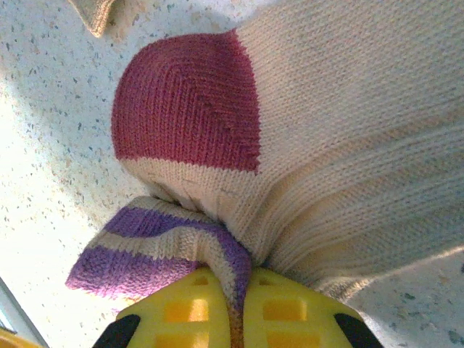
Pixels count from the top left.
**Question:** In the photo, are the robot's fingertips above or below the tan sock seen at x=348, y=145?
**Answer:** below

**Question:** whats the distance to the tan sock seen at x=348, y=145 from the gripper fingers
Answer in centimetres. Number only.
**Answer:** 5.5

